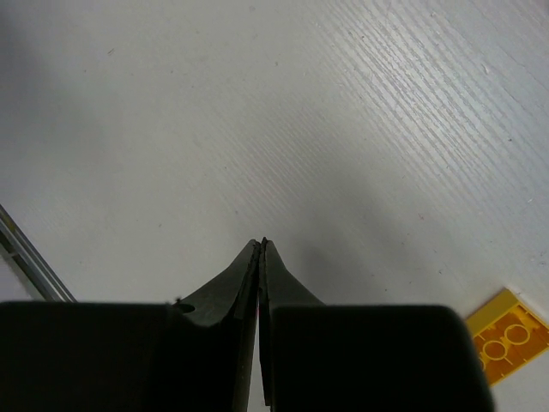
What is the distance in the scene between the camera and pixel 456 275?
0.729 ft

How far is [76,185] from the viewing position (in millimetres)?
303

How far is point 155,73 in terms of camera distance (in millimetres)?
259

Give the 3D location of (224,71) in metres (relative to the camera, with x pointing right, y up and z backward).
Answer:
(-0.037, 0.101, -0.243)

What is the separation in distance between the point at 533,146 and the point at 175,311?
0.233 m

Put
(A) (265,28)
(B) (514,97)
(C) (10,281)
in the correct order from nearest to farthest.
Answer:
(B) (514,97)
(A) (265,28)
(C) (10,281)

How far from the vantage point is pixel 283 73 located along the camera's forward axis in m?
0.230

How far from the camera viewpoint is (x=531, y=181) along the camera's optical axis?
200 millimetres

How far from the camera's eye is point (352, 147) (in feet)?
0.743

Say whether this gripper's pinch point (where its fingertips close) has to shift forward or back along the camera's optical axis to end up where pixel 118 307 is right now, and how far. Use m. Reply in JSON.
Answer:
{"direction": "back", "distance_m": 0.116}

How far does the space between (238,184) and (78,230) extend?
0.171 metres

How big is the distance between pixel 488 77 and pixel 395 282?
141mm

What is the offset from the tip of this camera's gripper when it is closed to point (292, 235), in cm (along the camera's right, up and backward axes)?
(1.9, -0.2, -10.2)

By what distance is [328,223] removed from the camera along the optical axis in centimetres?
24.1

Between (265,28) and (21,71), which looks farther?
(21,71)

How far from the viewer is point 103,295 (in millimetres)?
319

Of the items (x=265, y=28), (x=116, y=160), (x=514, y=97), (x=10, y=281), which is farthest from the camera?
(x=10, y=281)

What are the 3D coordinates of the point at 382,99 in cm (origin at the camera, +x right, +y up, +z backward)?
(6.9, 7.2, -21.5)

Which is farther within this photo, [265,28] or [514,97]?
[265,28]

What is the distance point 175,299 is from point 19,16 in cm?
27.8

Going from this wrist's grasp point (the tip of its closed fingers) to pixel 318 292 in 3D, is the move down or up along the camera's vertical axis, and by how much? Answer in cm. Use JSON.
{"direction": "down", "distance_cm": 4.5}

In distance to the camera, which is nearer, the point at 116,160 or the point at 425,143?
the point at 425,143

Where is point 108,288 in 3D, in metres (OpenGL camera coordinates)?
(-0.157, -0.073, -0.315)

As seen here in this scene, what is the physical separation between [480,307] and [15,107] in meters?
0.419

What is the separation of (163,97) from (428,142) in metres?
0.196

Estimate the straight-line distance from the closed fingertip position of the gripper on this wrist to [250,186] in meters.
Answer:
0.110

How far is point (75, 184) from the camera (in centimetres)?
30.3
